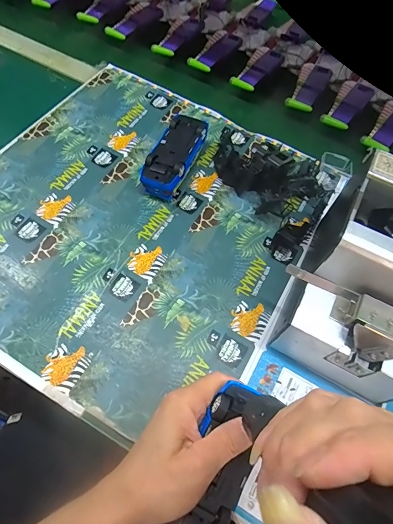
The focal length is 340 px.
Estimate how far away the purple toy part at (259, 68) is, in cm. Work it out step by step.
Endpoints: (274, 50), (240, 88)
Real size ~ 8.7 cm
Size in the image = sqrt((274 - 240)**2 + (88 - 50)**2) = 51 px
Distance = focal length * real size / size in the image = 340 * 8.7 / 51 = 58.0 cm
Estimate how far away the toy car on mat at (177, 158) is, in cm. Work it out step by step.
Endpoints: (191, 117), (152, 196)
Real size ~ 12.0 cm
Size in the image = sqrt((191 - 152)**2 + (196 - 117)**2) = 88 px
Distance = focal length * real size / size in the image = 340 * 12.0 / 88 = 46.4 cm
